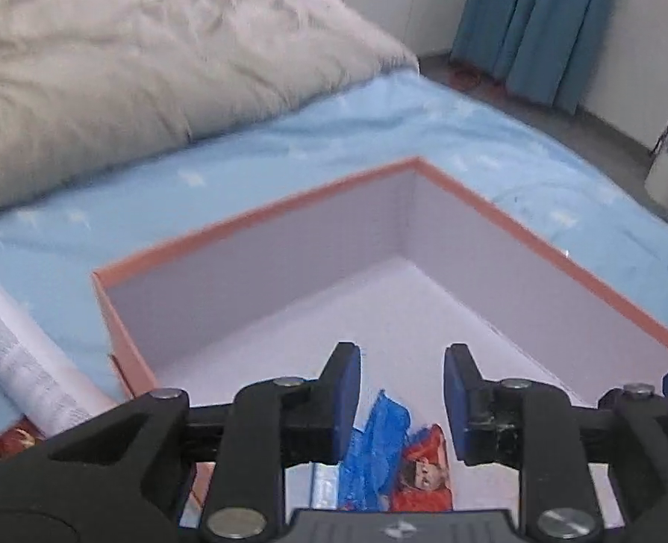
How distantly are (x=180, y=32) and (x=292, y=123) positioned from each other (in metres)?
0.270

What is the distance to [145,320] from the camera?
39.3 centimetres

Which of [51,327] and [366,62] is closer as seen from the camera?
[51,327]

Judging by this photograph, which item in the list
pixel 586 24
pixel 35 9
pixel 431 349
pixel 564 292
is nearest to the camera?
pixel 564 292

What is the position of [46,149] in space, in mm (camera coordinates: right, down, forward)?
(-309, -121, 531)

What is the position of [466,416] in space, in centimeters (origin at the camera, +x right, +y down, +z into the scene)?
(2.4, 2.7, 10.0)

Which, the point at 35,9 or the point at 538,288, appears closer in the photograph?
the point at 538,288

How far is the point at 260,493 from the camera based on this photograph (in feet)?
0.232

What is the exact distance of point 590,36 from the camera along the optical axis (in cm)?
193.9

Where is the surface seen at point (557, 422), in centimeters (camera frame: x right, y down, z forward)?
(3.6, 2.6, 8.6)

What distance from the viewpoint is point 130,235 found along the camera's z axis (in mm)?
542

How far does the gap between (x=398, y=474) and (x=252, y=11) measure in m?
0.846

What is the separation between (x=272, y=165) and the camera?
2.165 feet

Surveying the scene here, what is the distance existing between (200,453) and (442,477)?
0.319m

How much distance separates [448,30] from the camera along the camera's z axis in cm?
227.8

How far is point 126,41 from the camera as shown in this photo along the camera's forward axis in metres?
0.733

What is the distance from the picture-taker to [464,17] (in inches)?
88.47

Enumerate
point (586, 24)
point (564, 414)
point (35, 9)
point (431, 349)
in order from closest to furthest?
point (564, 414)
point (431, 349)
point (35, 9)
point (586, 24)

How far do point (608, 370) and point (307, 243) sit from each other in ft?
0.889

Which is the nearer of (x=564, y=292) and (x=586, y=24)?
(x=564, y=292)

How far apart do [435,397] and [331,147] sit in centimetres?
38.4

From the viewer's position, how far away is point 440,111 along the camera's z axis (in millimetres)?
834

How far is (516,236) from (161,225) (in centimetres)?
34.8
